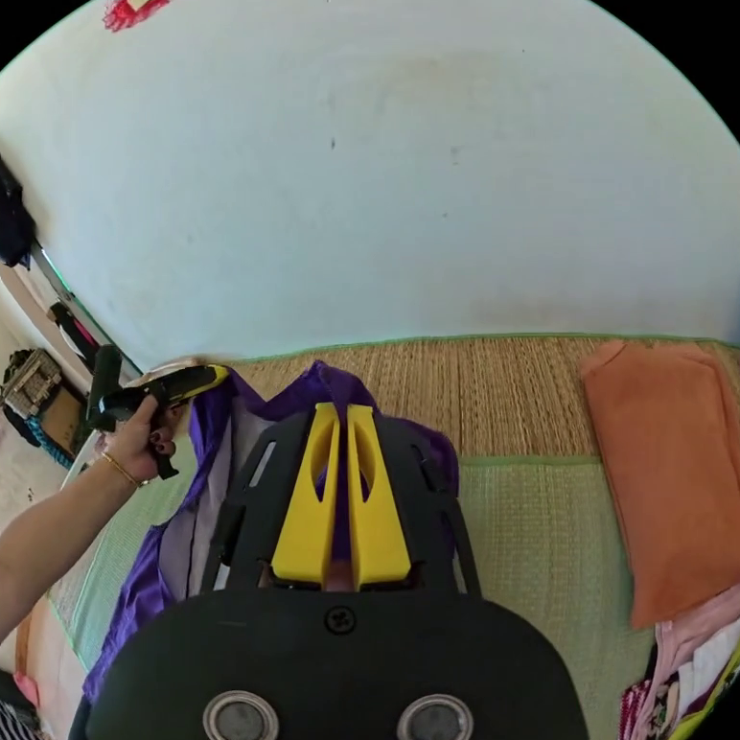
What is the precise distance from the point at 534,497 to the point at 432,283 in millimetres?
406

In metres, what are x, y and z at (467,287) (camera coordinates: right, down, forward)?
(0.188, -0.163, 0.501)

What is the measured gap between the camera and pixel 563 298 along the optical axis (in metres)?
0.46

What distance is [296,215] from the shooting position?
46.3 centimetres

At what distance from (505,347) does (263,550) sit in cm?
56.2

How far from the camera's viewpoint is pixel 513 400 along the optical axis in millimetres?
430

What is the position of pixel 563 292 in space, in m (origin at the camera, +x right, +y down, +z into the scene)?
(0.376, -0.161, 0.450)

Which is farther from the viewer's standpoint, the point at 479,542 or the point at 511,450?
the point at 511,450

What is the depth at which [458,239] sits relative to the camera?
445 millimetres

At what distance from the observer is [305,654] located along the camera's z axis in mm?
30

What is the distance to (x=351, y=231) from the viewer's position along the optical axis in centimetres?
47.2

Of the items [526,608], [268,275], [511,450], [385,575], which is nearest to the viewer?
[385,575]

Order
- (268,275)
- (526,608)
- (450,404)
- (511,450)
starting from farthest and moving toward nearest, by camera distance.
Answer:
(268,275), (450,404), (511,450), (526,608)

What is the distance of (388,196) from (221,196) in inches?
12.98

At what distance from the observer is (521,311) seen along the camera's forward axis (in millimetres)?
502

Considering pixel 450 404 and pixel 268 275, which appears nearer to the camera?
pixel 450 404

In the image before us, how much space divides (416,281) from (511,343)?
22.9 cm

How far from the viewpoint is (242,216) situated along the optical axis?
1.547 ft

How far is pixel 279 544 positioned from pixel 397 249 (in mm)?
509

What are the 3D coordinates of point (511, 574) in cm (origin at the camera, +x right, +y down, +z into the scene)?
(18.6, 24.3, 24.7)

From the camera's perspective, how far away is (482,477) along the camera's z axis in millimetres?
354

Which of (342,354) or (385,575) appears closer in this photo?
(385,575)

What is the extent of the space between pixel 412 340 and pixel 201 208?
0.55 metres
